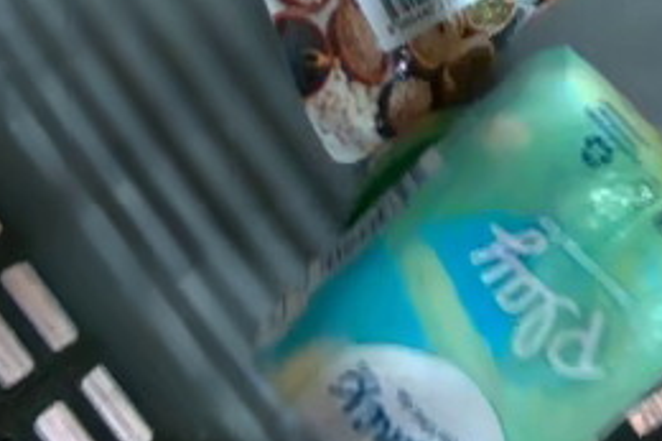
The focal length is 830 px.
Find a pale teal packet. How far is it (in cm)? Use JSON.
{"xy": [553, 263], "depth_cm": 12.8}
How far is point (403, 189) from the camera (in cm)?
14.2
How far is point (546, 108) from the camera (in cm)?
12.9
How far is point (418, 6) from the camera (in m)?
0.20
